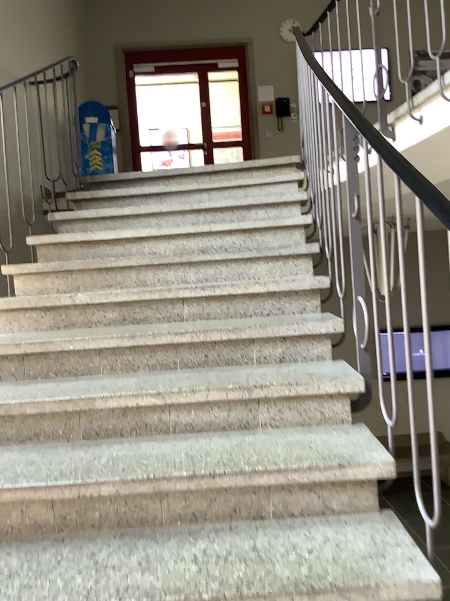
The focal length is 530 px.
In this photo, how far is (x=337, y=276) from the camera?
2.15m

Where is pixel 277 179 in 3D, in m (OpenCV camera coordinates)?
(0.35, -0.80, 3.48)

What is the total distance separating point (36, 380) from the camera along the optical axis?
77.9 inches

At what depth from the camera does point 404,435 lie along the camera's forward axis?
4.77 ft

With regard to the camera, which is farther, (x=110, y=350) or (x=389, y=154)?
(x=110, y=350)

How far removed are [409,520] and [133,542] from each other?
737 millimetres

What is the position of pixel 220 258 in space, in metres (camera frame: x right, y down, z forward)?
(-0.02, -0.21, 2.69)

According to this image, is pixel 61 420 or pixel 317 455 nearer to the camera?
pixel 317 455

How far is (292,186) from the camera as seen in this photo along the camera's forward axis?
3393mm

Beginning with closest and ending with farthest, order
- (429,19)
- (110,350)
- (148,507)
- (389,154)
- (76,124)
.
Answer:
(389,154)
(148,507)
(110,350)
(429,19)
(76,124)

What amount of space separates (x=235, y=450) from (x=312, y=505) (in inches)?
10.6

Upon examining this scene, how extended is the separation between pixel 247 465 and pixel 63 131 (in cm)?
330

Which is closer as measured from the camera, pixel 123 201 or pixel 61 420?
pixel 61 420

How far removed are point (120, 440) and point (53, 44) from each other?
439cm

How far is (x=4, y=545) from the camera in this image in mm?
1431

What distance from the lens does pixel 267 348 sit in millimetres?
2108

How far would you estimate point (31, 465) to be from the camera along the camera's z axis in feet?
5.30

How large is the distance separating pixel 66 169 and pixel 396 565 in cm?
359

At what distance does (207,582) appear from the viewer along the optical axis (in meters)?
1.23

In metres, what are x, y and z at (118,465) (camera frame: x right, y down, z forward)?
(-0.32, 0.49, 1.58)

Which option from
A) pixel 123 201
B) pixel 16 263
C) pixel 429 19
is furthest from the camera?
pixel 123 201

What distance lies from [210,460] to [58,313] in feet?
3.73

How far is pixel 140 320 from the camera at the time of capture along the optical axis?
7.50 ft
